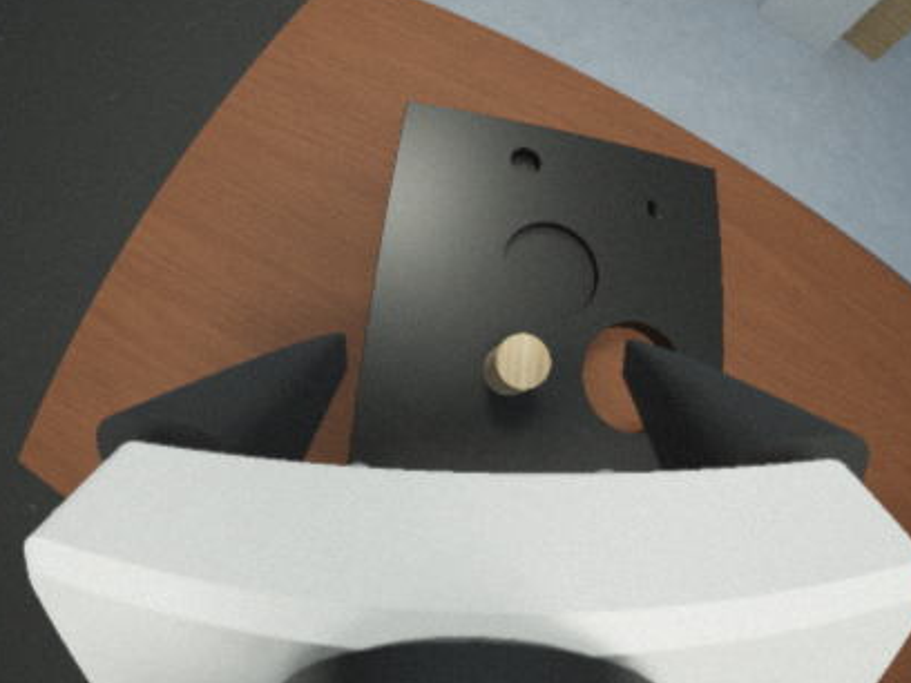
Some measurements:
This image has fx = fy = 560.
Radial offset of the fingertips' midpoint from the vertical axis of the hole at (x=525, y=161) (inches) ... 4
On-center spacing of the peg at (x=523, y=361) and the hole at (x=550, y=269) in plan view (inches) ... 2
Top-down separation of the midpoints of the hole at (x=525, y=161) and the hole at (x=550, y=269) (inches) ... 2
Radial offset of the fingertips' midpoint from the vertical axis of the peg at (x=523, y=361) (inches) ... 1
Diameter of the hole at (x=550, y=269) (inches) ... 2
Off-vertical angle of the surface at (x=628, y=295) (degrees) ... 90
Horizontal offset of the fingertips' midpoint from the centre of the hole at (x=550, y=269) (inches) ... 3
